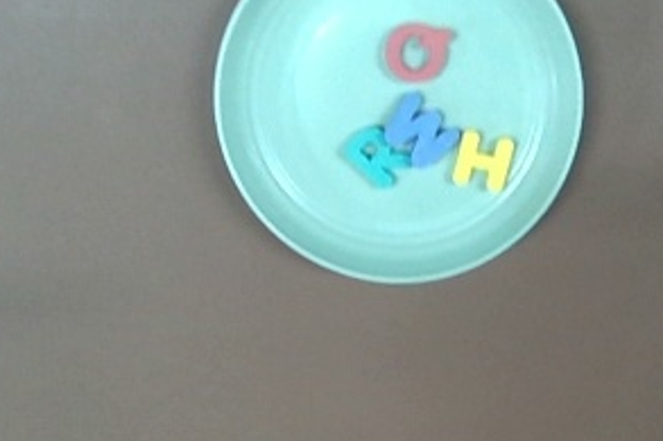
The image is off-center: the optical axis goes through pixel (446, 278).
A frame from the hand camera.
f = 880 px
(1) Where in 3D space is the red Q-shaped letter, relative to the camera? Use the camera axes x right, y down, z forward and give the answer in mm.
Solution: (-11, -133, 484)
